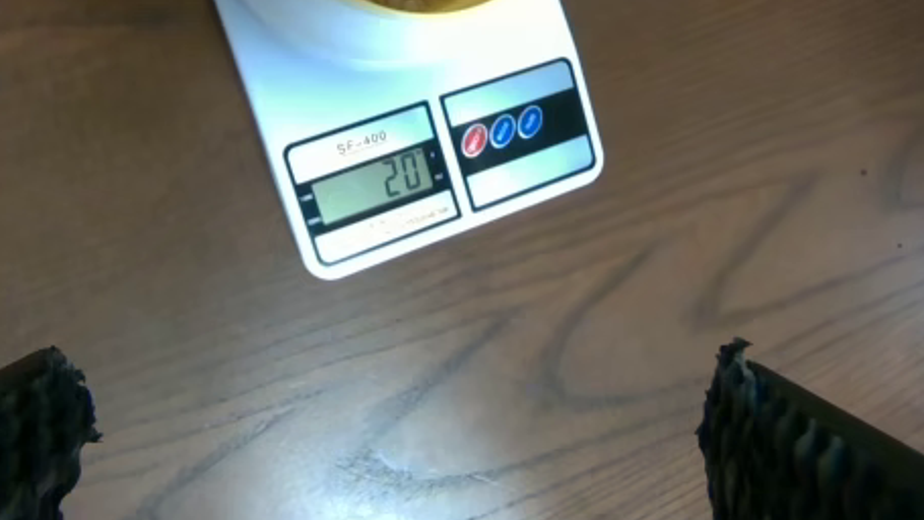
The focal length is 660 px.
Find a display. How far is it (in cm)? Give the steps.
Position in the image: (380, 183)
Edge pixels: (320, 203), (427, 166)
Size in the image = √((427 − 320)² + (203 − 166)²) = 113 px
Physical size ≈ 5.0 cm
Depth = focal length × physical size / size in the image = 660 × 5.0 / 113 = 29.2 cm
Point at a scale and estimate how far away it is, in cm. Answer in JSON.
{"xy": [425, 141], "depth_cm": 29.5}
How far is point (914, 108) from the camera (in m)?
0.386
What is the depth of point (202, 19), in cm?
29.6
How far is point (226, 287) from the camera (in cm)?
29.0
